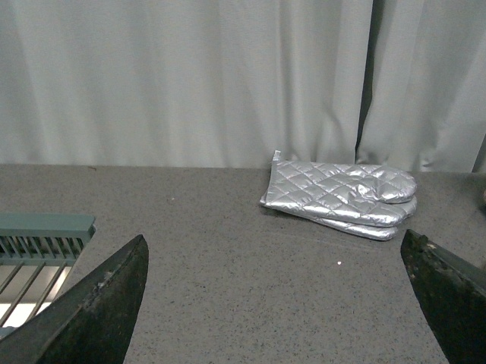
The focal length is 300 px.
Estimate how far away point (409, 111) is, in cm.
58.7
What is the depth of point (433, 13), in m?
0.50
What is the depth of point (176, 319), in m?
0.35
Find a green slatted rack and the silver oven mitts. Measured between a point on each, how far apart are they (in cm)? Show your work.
Green slatted rack: pixel (38, 243), depth ≈ 47.3 cm
Silver oven mitts: pixel (342, 194), depth ≈ 51.4 cm
Difference across the image ≈ 49.6 cm
Depth difference = 51.4 - 47.3 = 4.1 cm
Total distance = √(difference across the image² + depth difference²) = √(49.6² + 4.1²) = 49.8 cm
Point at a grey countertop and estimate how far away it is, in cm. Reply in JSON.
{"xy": [213, 250], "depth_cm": 44.6}
